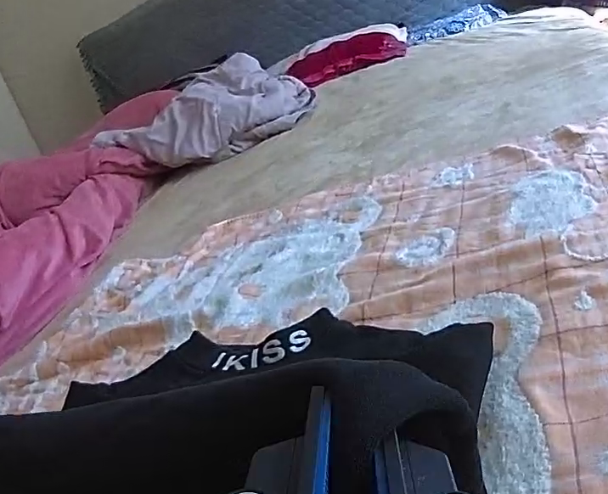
Prompt: What's the z-distance of the spot at (291, 176) from the camera?
Response: 3.0 ft

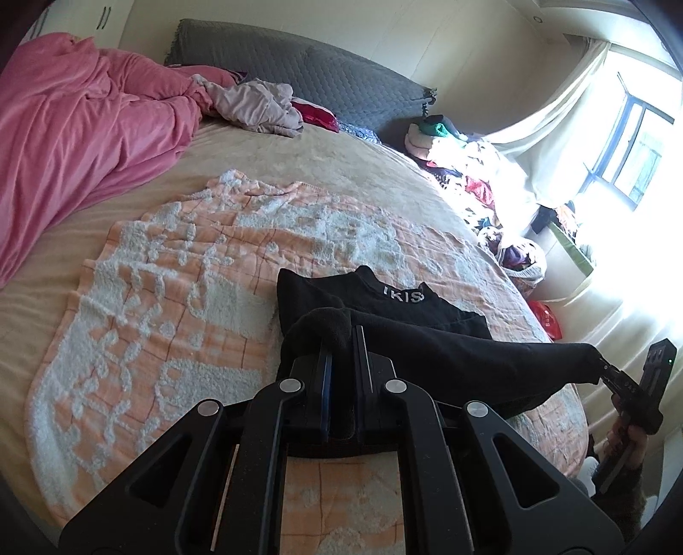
Prompt: What's the z-distance of the spot at (462, 71) from the camera?
Response: 5.7 ft

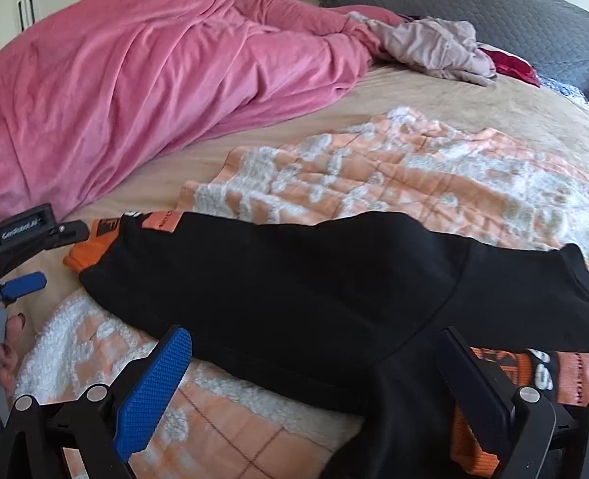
Prompt: What's the z-distance of the spot at (443, 466) from the camera?
Response: 0.4 ft

